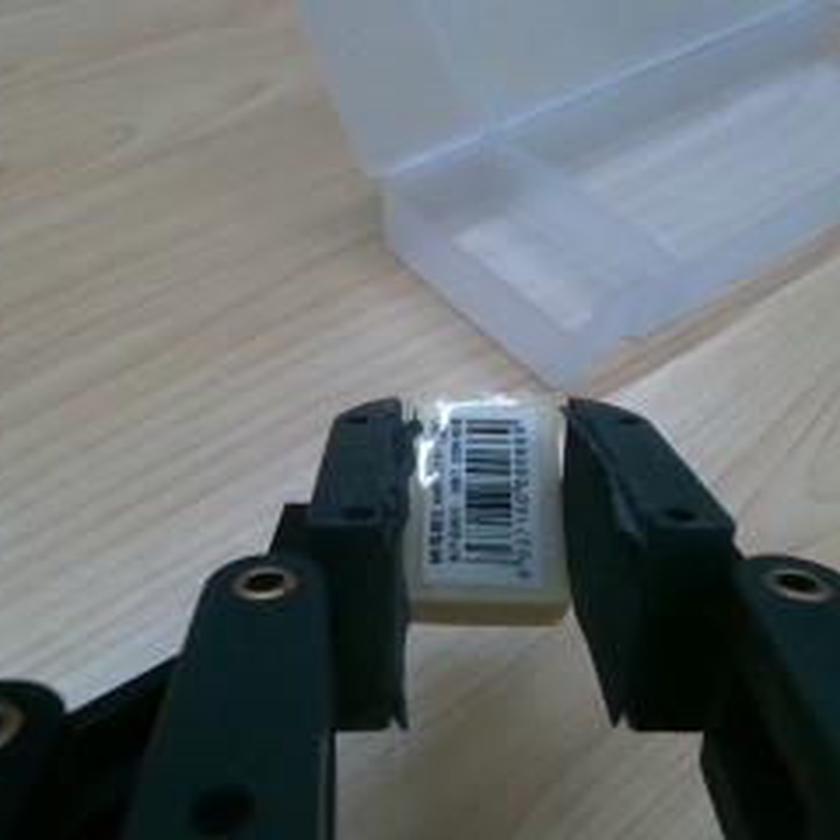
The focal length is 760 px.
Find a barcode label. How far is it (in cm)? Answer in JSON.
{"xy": [477, 470], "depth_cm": 10.4}
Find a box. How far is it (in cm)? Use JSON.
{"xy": [614, 145], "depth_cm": 25.0}
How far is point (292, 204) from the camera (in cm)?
22.7
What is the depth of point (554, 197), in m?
0.210
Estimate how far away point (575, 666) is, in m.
0.140
